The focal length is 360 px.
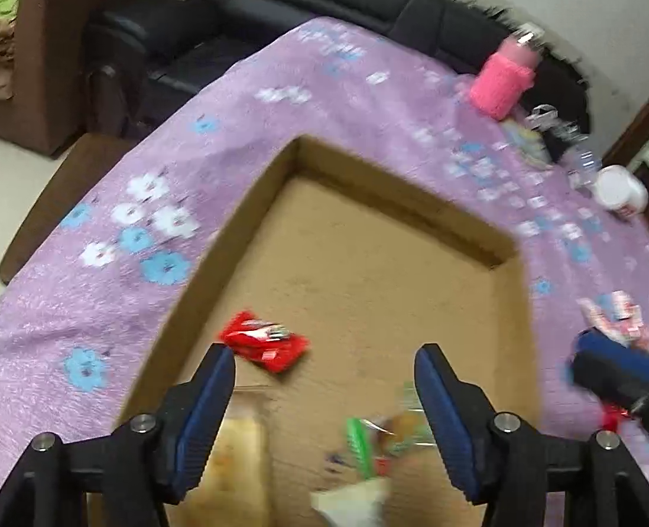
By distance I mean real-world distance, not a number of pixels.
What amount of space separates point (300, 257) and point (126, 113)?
119.2 centimetres

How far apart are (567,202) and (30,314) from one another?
652 mm

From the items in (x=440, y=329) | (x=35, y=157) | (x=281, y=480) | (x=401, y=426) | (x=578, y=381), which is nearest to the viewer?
(x=578, y=381)

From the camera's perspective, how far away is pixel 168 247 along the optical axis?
198 mm

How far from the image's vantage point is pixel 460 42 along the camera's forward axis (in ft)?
3.954

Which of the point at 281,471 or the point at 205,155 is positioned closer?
the point at 281,471

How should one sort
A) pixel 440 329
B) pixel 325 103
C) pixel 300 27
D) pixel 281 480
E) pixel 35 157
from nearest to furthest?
pixel 281 480 < pixel 440 329 < pixel 325 103 < pixel 300 27 < pixel 35 157

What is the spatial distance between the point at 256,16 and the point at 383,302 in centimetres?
137.6

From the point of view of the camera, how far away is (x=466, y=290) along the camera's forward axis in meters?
0.273

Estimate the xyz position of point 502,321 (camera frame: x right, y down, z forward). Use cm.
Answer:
(13.8, 4.6, 25.7)

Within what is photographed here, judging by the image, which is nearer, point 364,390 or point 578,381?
point 578,381

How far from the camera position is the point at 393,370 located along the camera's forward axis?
0.683 feet

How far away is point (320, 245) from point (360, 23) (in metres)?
1.353

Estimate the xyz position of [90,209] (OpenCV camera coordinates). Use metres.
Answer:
(-0.147, -0.033, 0.192)

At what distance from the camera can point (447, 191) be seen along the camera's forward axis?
34.4 centimetres

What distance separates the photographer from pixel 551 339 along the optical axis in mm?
281

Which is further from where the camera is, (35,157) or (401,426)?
(35,157)

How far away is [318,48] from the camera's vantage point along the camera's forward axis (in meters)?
0.460

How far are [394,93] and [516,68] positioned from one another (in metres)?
0.244

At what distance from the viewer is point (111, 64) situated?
3.045ft

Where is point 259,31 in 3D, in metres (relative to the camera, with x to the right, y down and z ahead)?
(-0.253, -0.900, 1.189)

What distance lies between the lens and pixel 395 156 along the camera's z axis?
0.345 m

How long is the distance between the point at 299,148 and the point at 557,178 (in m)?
0.501
